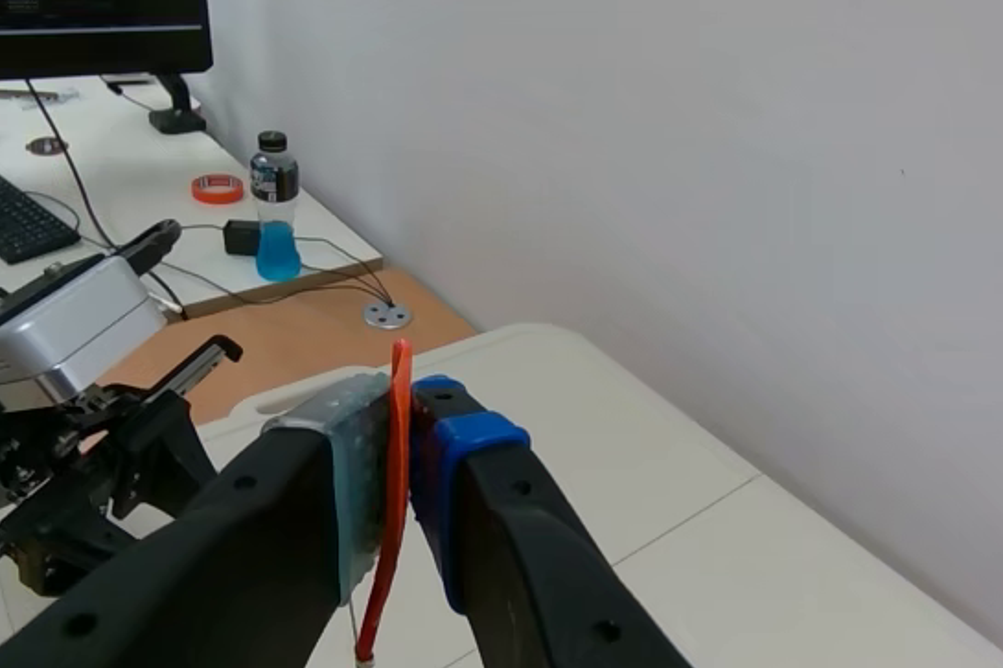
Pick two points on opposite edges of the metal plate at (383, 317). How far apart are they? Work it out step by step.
Real span ~ 7.5 cm
Edge pixels: (363, 315), (413, 315)
Apparent span = 413 - 363 = 50 px
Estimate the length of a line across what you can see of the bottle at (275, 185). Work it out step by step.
Real span ~ 22.5 cm
Edge pixels: (274, 131), (277, 280)
Apparent span = sqrt((277 - 274)**2 + (280 - 131)**2) = 149 px
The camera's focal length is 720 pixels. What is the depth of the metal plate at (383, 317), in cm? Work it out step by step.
Depth = focal length * real span / apparent span = 720 * 7.5 / 50 = 108.0 cm
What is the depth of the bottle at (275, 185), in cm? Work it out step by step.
Depth = focal length * real span / apparent span = 720 * 22.5 / 149 = 108.7 cm
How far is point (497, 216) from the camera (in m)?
0.96
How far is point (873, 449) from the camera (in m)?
0.65
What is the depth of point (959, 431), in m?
0.58
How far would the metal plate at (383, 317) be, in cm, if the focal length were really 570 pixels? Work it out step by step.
Depth = focal length * real span / apparent span = 570 * 7.5 / 50 = 85.5 cm
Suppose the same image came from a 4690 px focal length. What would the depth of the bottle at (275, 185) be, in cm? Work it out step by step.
Depth = focal length * real span / apparent span = 4690 * 22.5 / 149 = 708.2 cm
